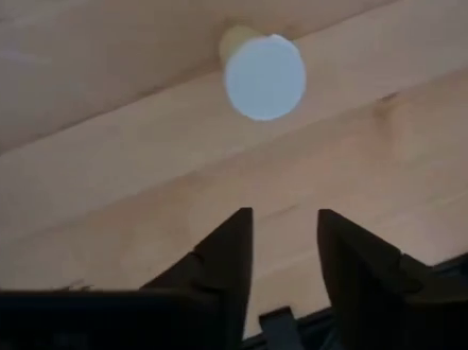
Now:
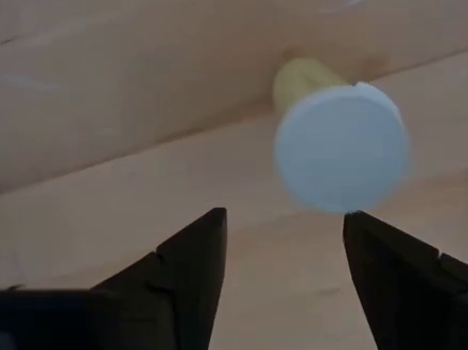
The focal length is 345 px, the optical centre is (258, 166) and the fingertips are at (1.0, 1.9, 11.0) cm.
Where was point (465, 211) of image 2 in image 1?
[369, 138]
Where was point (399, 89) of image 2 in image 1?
[313, 46]
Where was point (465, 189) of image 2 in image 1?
[367, 121]
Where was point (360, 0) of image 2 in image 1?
out of view
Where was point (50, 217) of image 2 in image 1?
[43, 173]
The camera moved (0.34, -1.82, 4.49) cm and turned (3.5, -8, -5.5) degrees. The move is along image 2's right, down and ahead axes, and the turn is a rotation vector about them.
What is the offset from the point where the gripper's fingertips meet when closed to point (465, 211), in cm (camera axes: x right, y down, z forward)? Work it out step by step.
Same point in image 1: (369, 138)
Lens distortion: small
Without the rotation = (369, 138) rotated by (-3.5, 8, 5.5) degrees = (426, 172)
Disparity in x = 426 − 465 = -39 px
Pixels from centre = 426 − 258 = 168 px
Depth = (focal length × move right − pixels from centre × move ahead) / disparity = (345 × 0.34 − 168 × 4.49) / (-39) = (117.3 − 754.32) / (-39) = -637.02 / (-39) = 16.3 cm
Right of the camera = (x − centre x) × depth / focal length = (465 − 258) × 16.3 / 345 = 9.8 cm
Down from the camera = (y − centre y) × depth / focal length = (211 − 166) × 16.3 / 345 = 2.1 cm
Offset = (right, down, depth) − fingertips = (9.8, 2.1, 16.3) − (1.0, 1.9, 11.0) = (8.8, 0.2, 5.3) cm
Would the fingertips close on that exact spot? no
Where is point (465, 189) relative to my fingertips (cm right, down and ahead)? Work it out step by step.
Same point in image 1: (367, 121)
Lens distortion: small
Without the rotation = (367, 121) rotated by (-3.5, 8, 5.5) degrees = (425, 154)
Disparity in x = 425 − 465 = -40 px
Pixels from centre = 425 − 258 = 167 px
Depth = (focal length × move right − pixels from centre × move ahead) / disparity = (345 × 0.34 − 167 × 4.49) / (-40) = (117.3 − 749.83) / (-40) = -632.53 / (-40) = 15.8 cm
Right of the camera = (x − centre x) × depth / focal length = (465 − 258) × 15.8 / 345 = 9.5 cm
Down from the camera = (y − centre y) × depth / focal length = (189 − 166) × 15.8 / 345 = 1.1 cm
Offset = (right, down, depth) − fingertips = (9.5, 1.1, 15.8) − (1.0, 1.9, 11.0) = (8.5, -0.8, 4.8) cm
Would the fingertips close on that exact spot? no
